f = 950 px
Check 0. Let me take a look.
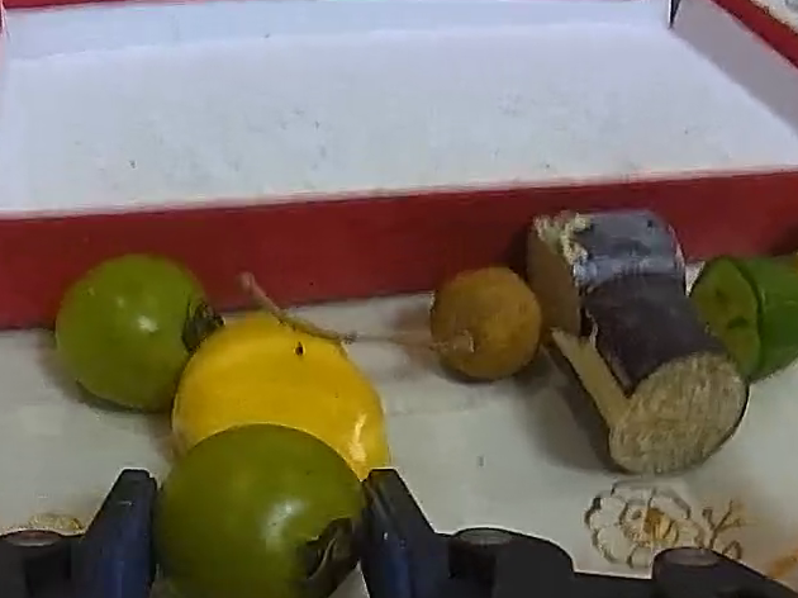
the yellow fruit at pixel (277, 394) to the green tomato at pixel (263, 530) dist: 5.2 cm.
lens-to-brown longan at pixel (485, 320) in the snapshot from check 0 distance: 21.1 cm.
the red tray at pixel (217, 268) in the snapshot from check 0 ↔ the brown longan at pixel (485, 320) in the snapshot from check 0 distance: 6.6 cm.
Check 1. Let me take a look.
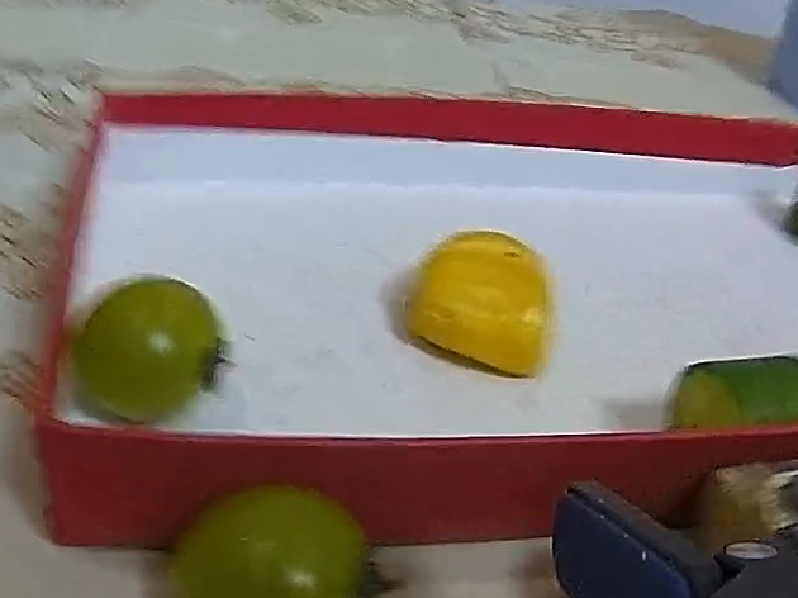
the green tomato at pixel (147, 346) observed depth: 21.4 cm.
